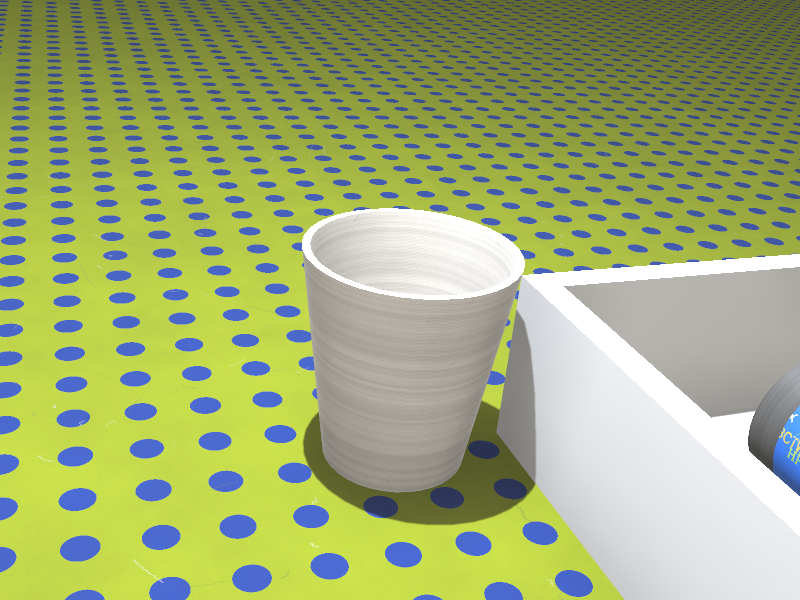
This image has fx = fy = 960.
Please estimate how far the surface at (x=780, y=105) lies from the cup seen at (x=404, y=345). 0.836 m.
Please estimate how far the surface at (x=766, y=303) lies from the surface at (x=500, y=358). 0.126 m.
Please estimate how far the surface at (x=773, y=245) lies from the surface at (x=488, y=539). 0.390 m.
Please estimate how far the surface at (x=432, y=485) lies from the surface at (x=606, y=456). 0.074 m.
